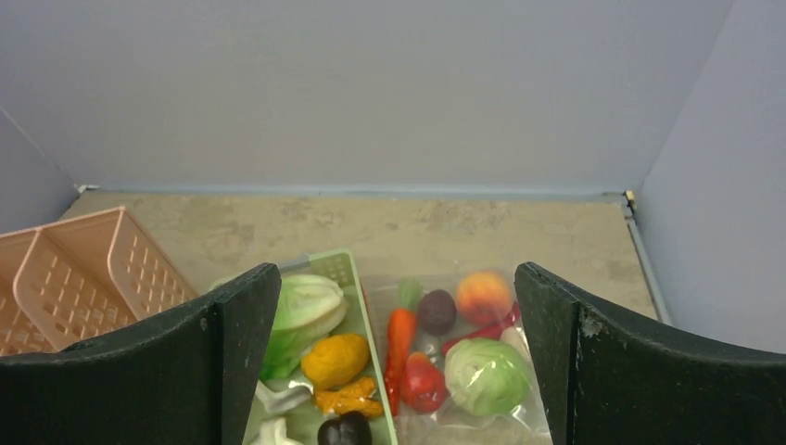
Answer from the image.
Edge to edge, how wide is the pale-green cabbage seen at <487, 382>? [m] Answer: 0.089m
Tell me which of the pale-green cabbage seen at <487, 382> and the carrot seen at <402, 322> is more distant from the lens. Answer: the carrot
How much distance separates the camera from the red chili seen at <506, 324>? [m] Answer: 0.533m
